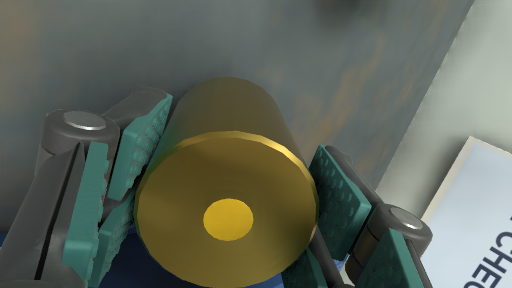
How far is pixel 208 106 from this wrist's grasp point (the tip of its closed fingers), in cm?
3.3

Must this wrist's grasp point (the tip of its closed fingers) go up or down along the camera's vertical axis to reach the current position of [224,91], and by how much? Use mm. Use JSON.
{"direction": "up", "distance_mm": 41}

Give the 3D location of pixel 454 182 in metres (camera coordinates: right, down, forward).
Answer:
(0.245, 0.048, 0.438)

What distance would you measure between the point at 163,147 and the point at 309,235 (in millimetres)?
56

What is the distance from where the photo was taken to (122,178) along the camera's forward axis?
9.0 centimetres

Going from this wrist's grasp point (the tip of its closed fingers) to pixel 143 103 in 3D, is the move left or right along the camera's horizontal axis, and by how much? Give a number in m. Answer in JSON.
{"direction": "left", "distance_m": 0.024}

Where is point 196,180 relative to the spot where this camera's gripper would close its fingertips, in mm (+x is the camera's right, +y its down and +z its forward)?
(-8, -8, -20)

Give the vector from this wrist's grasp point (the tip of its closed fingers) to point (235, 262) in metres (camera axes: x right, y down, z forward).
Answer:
(0.003, 0.021, -0.007)

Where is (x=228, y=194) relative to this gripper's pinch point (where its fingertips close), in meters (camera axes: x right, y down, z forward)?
(0.002, -0.003, -0.017)

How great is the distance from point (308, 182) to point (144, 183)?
5.0 cm

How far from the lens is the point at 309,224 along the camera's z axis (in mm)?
117

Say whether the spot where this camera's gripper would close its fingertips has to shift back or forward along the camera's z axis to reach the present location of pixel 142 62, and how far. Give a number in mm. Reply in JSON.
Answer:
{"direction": "forward", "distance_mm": 29}

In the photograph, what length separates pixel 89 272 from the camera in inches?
2.04

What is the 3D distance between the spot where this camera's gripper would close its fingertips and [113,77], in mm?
73

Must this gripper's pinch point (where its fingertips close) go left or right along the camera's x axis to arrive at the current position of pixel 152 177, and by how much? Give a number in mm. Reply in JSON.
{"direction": "left", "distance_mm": 21}

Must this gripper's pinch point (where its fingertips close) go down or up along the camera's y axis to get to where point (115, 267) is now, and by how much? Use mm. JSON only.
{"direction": "down", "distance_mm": 36}

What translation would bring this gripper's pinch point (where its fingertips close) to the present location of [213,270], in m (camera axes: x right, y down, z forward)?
(-0.004, 0.024, -0.006)

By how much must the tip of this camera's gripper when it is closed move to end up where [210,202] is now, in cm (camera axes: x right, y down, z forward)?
(-0.4, 0.0, -1.7)

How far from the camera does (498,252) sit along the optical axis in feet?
1.340

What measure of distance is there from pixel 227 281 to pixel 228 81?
8.8 centimetres
